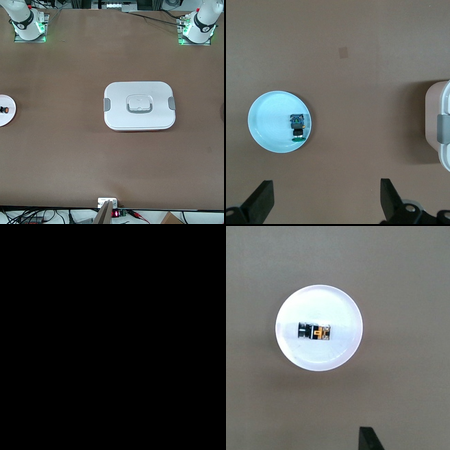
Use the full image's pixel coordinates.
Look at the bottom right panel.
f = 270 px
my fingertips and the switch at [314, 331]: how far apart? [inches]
approximately 16.4 in
